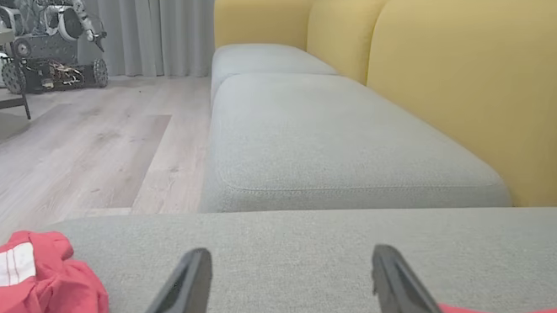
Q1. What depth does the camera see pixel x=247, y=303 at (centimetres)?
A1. 33.3 cm

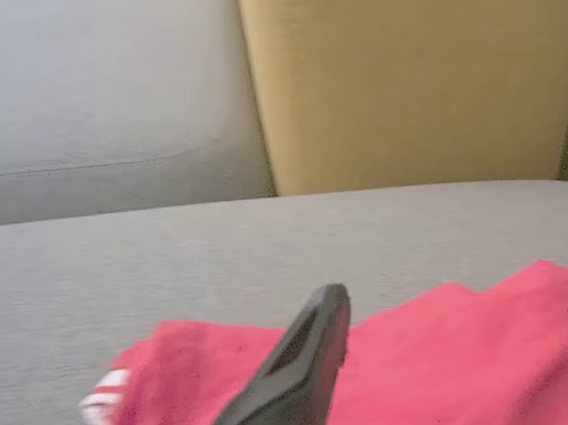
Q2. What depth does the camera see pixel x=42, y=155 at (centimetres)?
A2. 57.8 cm

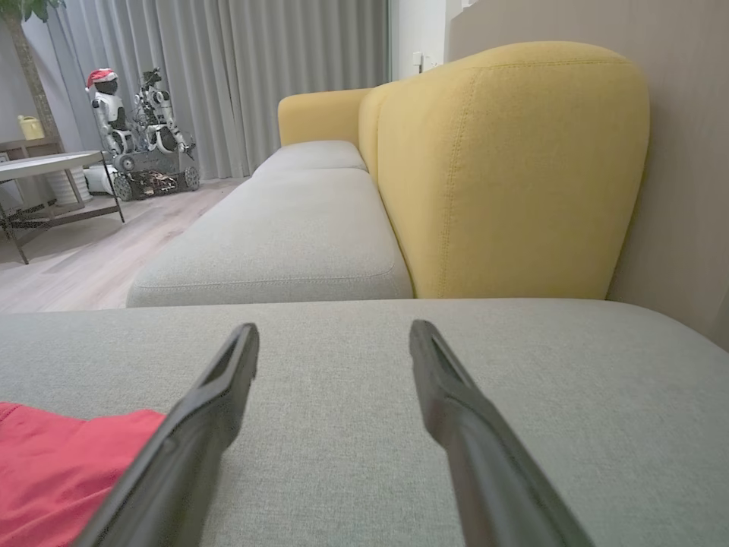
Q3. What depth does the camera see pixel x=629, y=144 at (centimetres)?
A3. 55.9 cm

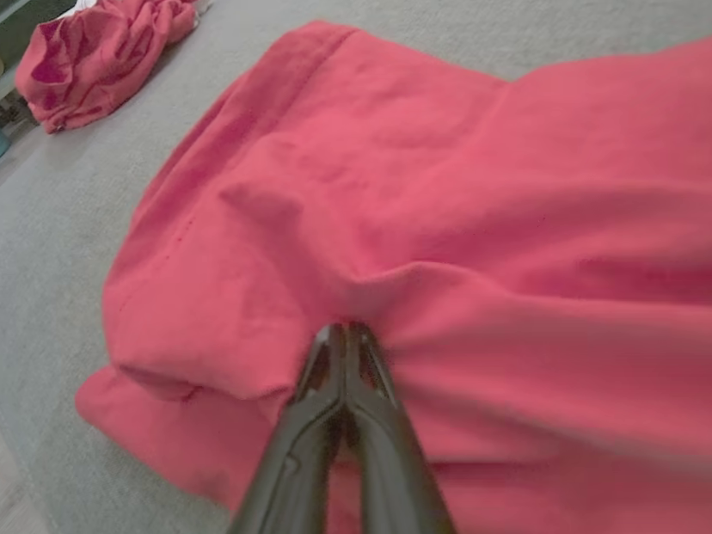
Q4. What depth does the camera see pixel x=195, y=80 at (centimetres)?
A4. 29.7 cm

